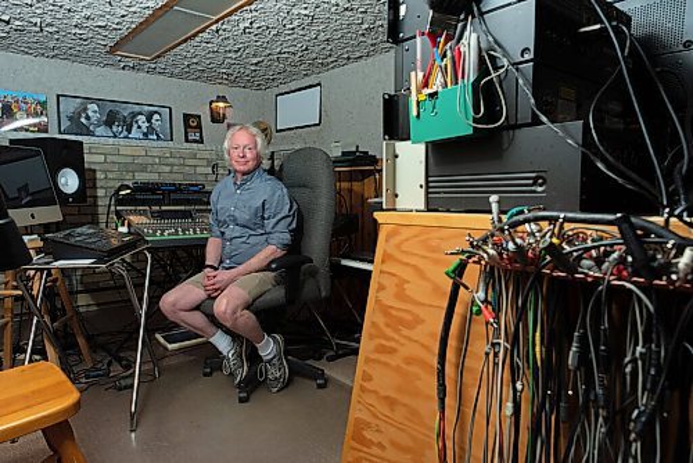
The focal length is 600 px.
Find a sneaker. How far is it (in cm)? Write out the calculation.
Pixel: (276, 366)
Endpoints: (276, 391), (279, 334)
Apparent span = √((279 - 276)² + (391 - 334)²) = 57 px
Real span ≈ 27.3 cm
Depth = focal length · real span / apparent span = 600 · 27.3 / 57 = 287.4 cm
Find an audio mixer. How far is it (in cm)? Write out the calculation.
Pixel: (169, 225)
Endpoints: (121, 219), (208, 229)
Apparent span = √((208 - 121)² + (229 - 219)²) = 88 px
Real span ≈ 48.7 cm
Depth = focal length · real span / apparent span = 600 · 48.7 / 88 = 332.0 cm
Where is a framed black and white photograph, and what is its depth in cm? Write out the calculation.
Pixel: (114, 119)
Endpoints: (58, 112), (172, 126)
Apparent span = √((172 - 58)² + (126 - 112)²) = 115 px
Real span ≈ 84.7 cm
Depth = focal length · real span / apparent span = 600 · 84.7 / 115 = 441.9 cm
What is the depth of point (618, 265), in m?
1.306
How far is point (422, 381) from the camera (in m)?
1.679
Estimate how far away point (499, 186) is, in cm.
163.6
